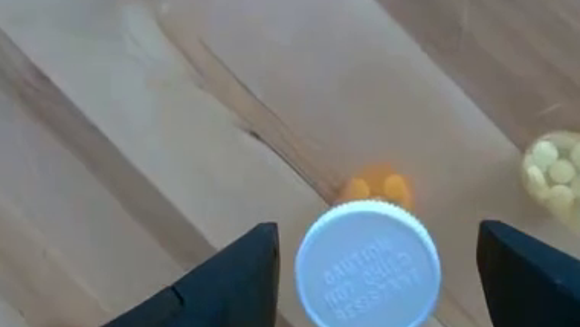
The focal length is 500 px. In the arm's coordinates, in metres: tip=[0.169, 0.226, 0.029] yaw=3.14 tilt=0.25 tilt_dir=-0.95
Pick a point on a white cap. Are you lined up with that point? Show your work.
White cap: pixel (368, 269)
Where the gripper would land: (386, 240)
Gap right in the picture ≈ -0.002 m
Gap up in the picture ≈ 0.001 m
Picture right, in the arm's axes = (cos(yaw), sin(yaw)) = (cos(3.14), sin(3.14)) = (-1.000, 0.002)
Picture up, in the arm's axes = (-sin(yaw), cos(yaw)) = (-0.002, -1.000)
Move = gap right × picture right + gap up × picture up = -0.002 × (-1.000, 0.002) + 0.001 × (-0.002, -1.000) = (0.002, -0.001) m
Target = tip + move = (0.169, 0.226) + (0.002, -0.001) = (0.171, 0.225) m
Distance to move = √(0.002² + (-0.001)²) = 0.002 m
Lined up (within 0.02 m)? 0.002 < 0.02, so yes
